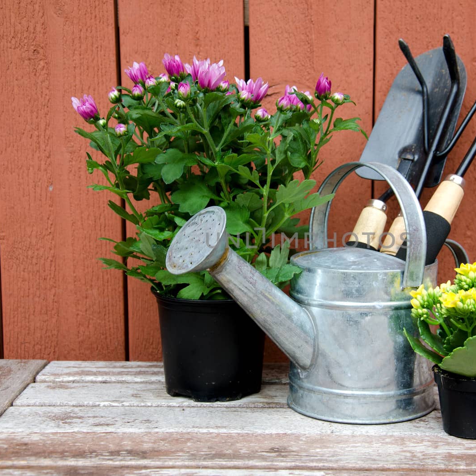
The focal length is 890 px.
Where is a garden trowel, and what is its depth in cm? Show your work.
Pixel: (411, 129)
Endpoints: (361, 247), (448, 37)
Apparent span = sqrt((448 - 361)^2 + (247 - 37)^2) = 227 px
Actual span ≈ 26.9 cm
Distance = focal length * actual span / apparent span = 890 * 26.9 / 227 = 105.5 cm
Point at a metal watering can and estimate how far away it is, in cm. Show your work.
Pixel: (332, 310)
Endpoints: (209, 207), (433, 401)
Apparent span = sqrt((433 - 209)^2 + (401 - 207)^2) = 296 px
Actual span ≈ 29.9 cm
Distance = focal length * actual span / apparent span = 890 * 29.9 / 296 = 89.9 cm
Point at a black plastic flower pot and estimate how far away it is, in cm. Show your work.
Pixel: (209, 349)
Endpoints: (153, 293), (255, 392)
Apparent span = sqrt((255 - 153)^2 + (392 - 293)^2) = 142 px
Actual span ≈ 15.0 cm
Distance = focal length * actual span / apparent span = 890 * 15.0 / 142 = 94.0 cm
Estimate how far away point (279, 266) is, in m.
0.934
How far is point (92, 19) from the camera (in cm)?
108.4
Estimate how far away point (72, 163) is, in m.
1.105
